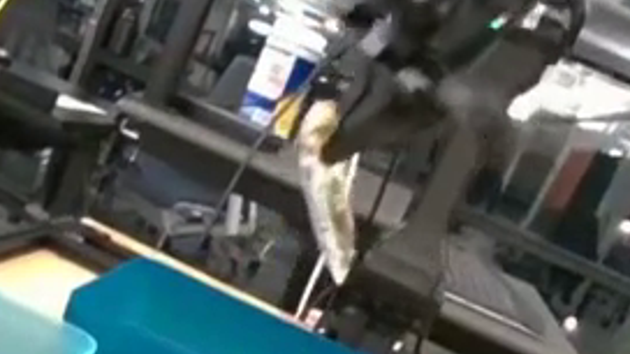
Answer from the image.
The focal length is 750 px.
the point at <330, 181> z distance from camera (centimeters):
55.4
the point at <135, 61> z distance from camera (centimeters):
328.9
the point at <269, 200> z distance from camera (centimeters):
108.0
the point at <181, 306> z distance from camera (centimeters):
67.8
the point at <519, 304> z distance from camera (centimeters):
128.2
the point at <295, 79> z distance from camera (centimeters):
133.5
